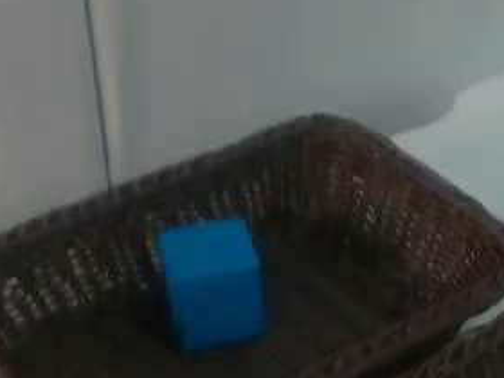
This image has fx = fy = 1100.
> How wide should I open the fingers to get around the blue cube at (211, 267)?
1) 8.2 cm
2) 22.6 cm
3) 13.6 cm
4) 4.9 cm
4
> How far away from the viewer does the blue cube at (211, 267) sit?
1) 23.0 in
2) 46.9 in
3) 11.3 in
1
